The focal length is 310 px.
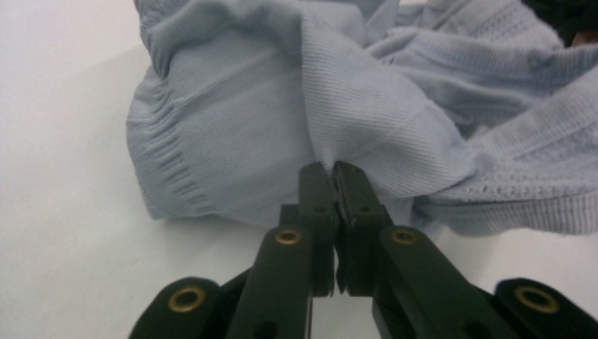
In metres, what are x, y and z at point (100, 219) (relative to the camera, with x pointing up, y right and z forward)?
(-0.026, -0.103, 0.158)

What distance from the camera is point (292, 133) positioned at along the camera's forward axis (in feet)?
0.432

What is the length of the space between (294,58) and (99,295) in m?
0.141

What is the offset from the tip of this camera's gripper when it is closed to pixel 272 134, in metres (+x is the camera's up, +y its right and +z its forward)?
(0.022, -0.021, 0.018)

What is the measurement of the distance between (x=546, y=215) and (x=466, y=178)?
0.025 meters

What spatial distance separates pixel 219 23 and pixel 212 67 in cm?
1.8

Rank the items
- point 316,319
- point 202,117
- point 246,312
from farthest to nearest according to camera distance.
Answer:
point 316,319, point 202,117, point 246,312

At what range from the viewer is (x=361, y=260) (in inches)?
3.08

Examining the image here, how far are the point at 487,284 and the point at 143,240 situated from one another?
203 millimetres

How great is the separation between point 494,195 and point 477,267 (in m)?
0.118

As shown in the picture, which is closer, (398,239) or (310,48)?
(398,239)

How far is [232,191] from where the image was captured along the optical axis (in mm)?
138

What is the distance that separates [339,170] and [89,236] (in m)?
0.133

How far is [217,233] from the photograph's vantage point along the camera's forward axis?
0.167m

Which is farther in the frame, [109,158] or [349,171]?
[109,158]

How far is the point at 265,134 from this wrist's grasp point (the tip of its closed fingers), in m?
0.037

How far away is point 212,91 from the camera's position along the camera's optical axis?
0.131 meters

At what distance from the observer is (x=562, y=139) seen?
0.332 feet

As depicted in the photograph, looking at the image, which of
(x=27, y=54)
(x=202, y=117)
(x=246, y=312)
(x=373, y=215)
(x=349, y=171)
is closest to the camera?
(x=246, y=312)

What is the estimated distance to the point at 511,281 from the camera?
0.060 meters

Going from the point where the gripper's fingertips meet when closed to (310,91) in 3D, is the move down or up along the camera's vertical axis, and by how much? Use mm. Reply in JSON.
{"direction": "up", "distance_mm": 35}

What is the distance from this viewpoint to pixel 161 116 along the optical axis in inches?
5.29

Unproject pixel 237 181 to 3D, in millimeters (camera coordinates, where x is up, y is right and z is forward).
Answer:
(-5, -27, 135)

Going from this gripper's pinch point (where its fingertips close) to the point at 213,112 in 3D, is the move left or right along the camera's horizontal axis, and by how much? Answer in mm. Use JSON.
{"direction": "left", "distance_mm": 46}

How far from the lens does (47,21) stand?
212 millimetres

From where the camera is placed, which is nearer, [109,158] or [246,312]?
[246,312]

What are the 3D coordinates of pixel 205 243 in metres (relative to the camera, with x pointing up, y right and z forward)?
(-0.039, -0.050, 0.163)
